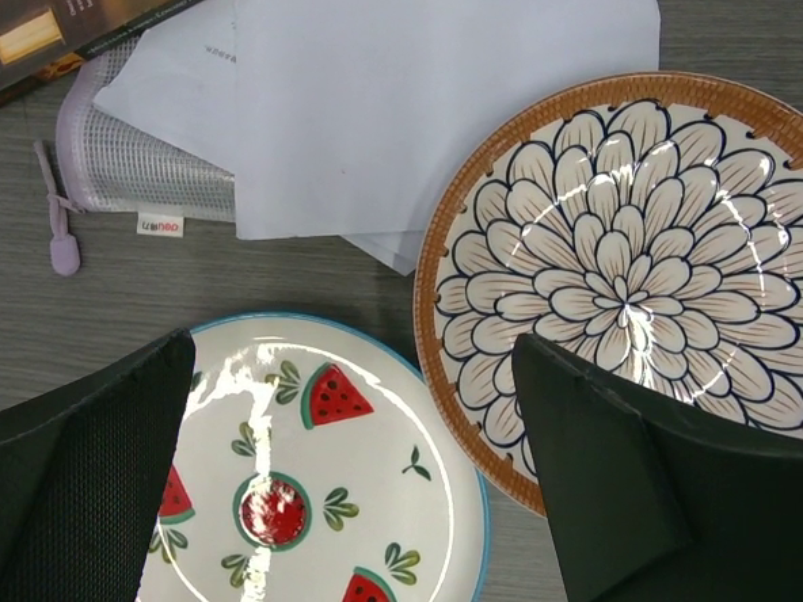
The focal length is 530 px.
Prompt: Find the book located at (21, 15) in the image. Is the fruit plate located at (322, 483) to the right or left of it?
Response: Right

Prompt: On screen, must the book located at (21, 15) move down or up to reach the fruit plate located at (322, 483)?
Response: Down

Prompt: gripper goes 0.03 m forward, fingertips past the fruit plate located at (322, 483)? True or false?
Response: True

